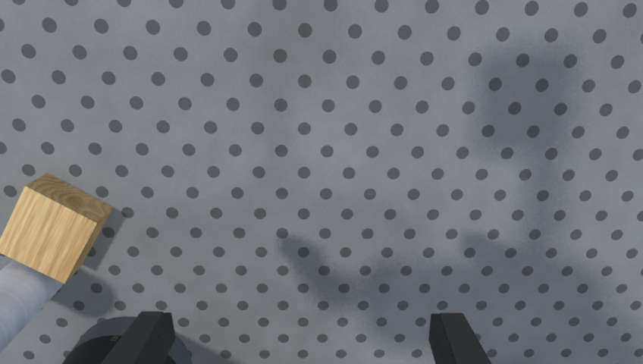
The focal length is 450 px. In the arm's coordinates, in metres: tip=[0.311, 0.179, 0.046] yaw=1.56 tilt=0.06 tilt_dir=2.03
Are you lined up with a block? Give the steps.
Block: at (53, 227)
Where the gripper would land: (303, 206)
Gap right in the picture ≈ -0.110 m
Gap up in the picture ≈ 0.000 m
Picture right, in the arm's axes = (cos(yaw), sin(yaw)) = (cos(1.56), sin(1.56)) = (0.011, 1.000)
Picture up, in the arm's axes = (-sin(yaw), cos(yaw)) = (-1.000, 0.011)
Move = gap right × picture right + gap up × picture up = -0.110 × (0.011, 1.000) + 0.000 × (-1.000, 0.011) = (-0.001, -0.110) m
Target = tip + move = (0.311, 0.179) + (-0.001, -0.110) = (0.310, 0.069) m
Length of the move = √((-0.001)² + (-0.110)²) = 0.110 m
Lined up (within 0.02 m)? 0.110 ≥ 0.02, so no
